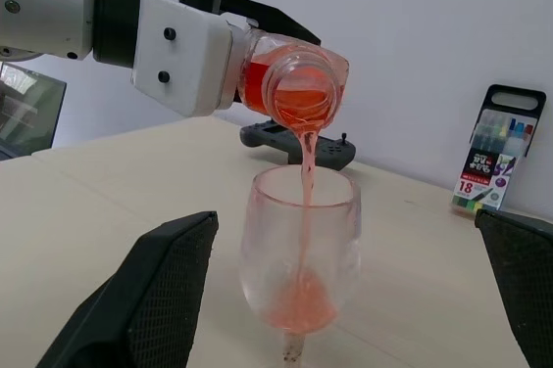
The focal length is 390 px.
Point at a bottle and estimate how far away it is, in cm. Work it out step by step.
Position in the image: (292, 79)
Edge pixels: (241, 70), (340, 98)
Span in the image = sqrt((340 - 241)**2 + (98 - 70)**2) = 103 px
Real span ~ 5.5 cm
Distance = focal length * real span / span in the image = 390 * 5.5 / 103 = 20.8 cm
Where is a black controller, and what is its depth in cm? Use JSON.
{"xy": [334, 155], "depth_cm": 60.2}
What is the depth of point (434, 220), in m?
0.55
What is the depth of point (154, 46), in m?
0.19
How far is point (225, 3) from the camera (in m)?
0.23
